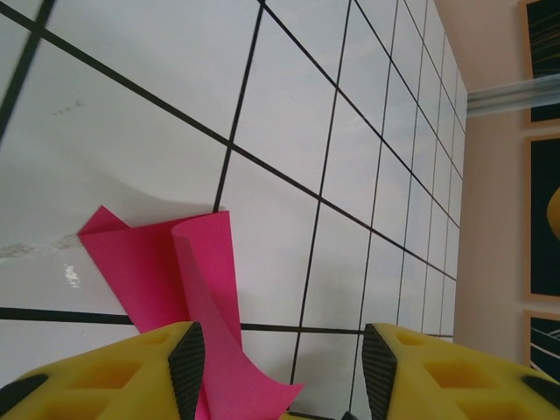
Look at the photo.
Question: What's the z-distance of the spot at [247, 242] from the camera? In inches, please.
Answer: roughly 8.3 in

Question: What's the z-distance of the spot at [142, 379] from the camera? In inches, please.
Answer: roughly 2.5 in

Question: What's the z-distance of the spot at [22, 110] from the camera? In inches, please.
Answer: roughly 4.8 in

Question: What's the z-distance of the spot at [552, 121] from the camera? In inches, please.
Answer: roughly 27.0 in

